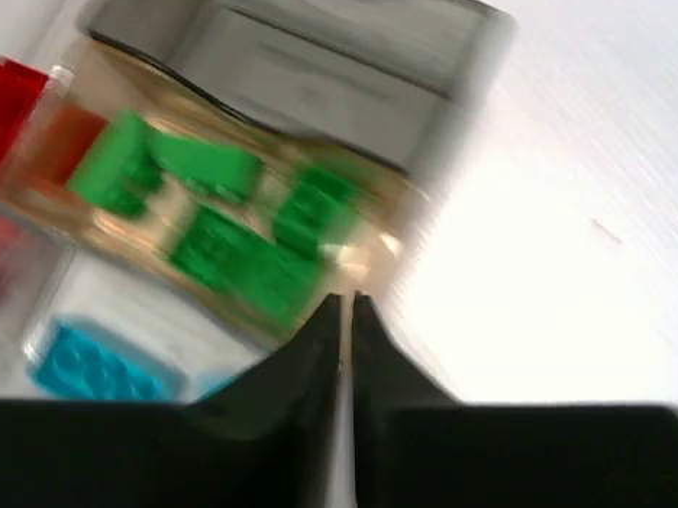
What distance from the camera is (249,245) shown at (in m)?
0.259

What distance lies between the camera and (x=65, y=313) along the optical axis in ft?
0.983

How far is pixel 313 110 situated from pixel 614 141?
153 mm

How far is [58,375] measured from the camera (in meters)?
0.272

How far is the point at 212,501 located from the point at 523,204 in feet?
0.848

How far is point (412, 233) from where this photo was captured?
27.9 centimetres

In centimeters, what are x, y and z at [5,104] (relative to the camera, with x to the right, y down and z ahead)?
(-16.6, -7.5, 28.9)

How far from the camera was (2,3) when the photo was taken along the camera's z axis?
292mm

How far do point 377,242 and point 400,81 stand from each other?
8.6cm

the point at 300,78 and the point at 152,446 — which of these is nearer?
the point at 152,446

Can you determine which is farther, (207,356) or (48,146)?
(207,356)

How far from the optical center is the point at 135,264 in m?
0.294

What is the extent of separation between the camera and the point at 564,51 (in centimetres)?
28.3

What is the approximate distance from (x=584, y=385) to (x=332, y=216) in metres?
0.140

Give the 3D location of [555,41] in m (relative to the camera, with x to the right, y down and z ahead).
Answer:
(0.112, -0.110, 0.285)

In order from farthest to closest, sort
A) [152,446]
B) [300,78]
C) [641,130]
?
[300,78], [641,130], [152,446]

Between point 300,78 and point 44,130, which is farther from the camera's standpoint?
point 300,78

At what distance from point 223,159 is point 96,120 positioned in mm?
65

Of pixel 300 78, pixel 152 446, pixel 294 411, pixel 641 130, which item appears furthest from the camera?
pixel 300 78

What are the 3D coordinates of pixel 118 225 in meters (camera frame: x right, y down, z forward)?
(-0.111, -0.015, 0.292)

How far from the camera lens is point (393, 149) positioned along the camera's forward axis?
0.286 m

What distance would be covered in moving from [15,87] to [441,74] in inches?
8.36

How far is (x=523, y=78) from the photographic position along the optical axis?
0.284 meters
